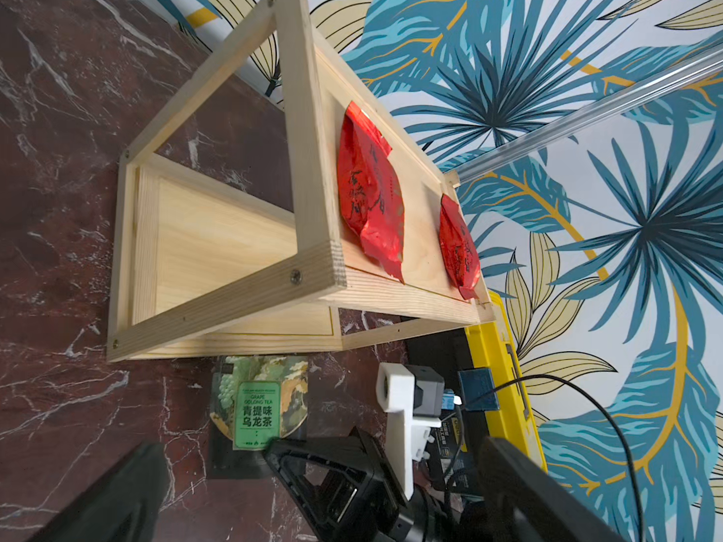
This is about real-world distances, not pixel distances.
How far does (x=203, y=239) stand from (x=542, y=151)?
0.83 m

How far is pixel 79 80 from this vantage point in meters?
0.28

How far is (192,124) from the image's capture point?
37.8cm

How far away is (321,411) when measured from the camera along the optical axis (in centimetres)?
45.2

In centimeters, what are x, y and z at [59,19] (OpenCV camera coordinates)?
(-28.2, -22.1, 27.2)

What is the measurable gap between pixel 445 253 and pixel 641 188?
639mm

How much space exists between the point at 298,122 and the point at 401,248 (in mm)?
98

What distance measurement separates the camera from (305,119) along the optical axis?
162 millimetres

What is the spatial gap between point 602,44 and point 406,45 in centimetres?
37.3

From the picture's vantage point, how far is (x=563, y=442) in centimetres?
74.8

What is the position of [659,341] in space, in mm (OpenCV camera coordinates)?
(551, 123, 699)

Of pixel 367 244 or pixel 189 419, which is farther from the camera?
pixel 189 419

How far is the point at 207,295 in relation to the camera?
18.5cm

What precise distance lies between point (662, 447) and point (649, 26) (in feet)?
2.29

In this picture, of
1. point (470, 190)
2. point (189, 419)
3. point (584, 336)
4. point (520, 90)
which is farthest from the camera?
point (470, 190)

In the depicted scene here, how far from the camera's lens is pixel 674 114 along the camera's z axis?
2.428 ft

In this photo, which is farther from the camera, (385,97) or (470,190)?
(470,190)

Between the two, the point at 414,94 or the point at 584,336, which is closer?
the point at 414,94

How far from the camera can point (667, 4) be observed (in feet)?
1.96

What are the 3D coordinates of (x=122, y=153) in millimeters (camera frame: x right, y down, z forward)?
(-232, -106, 293)

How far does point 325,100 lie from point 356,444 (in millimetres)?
253

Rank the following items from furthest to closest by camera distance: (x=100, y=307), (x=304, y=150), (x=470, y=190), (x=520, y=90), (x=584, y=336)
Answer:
(x=470, y=190)
(x=584, y=336)
(x=520, y=90)
(x=100, y=307)
(x=304, y=150)

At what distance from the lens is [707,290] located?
677 millimetres
